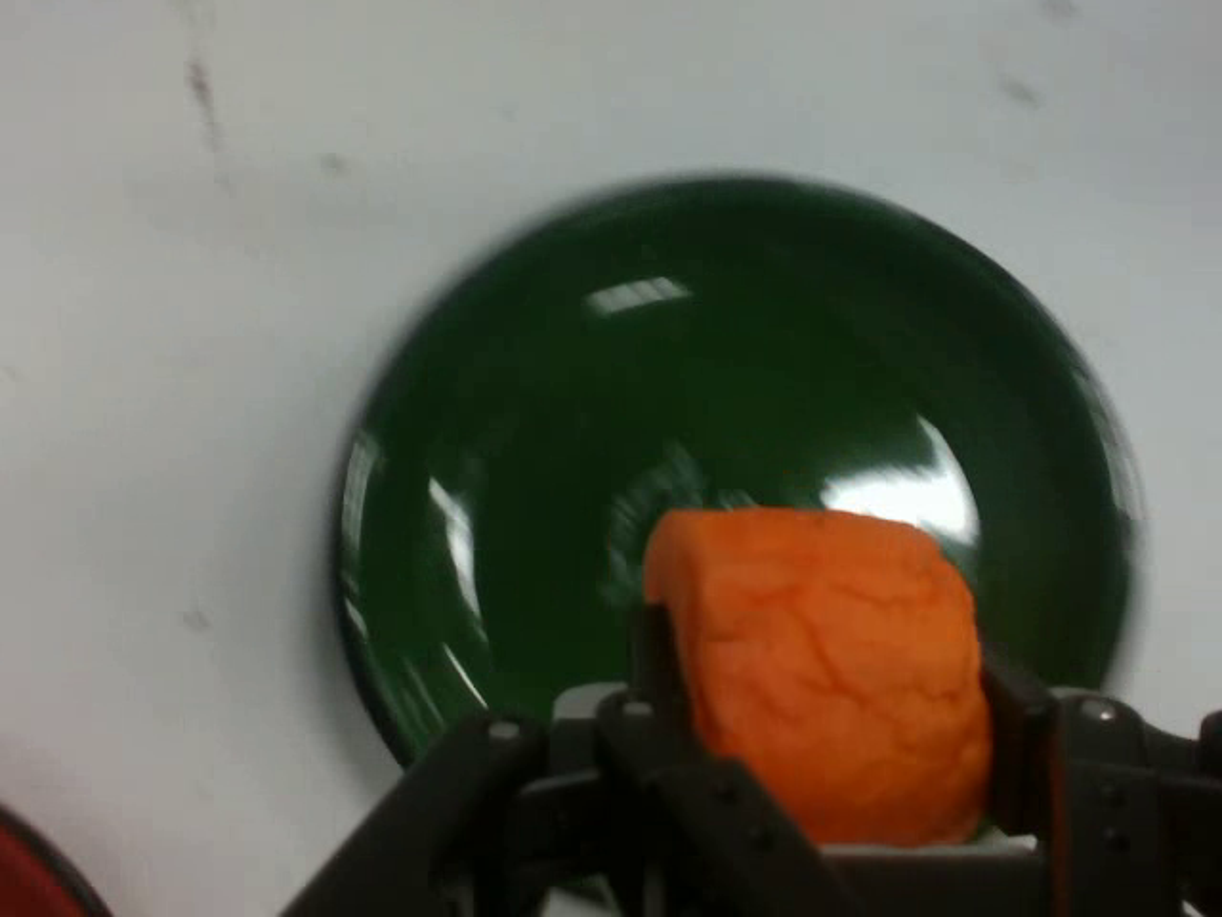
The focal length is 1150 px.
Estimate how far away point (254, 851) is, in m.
0.324
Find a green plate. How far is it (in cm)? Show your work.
Location: (728, 342)
Endpoints: (342, 493), (1103, 409)
Size in the image = sqrt((1103 - 342)^2 + (493 - 409)^2) = 766 px
True size ≈ 22.8 cm
Depth = focal length * true size / size in the image = 1150 * 22.8 / 766 = 34.2 cm
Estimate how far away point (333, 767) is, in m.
0.332
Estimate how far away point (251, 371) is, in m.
0.370
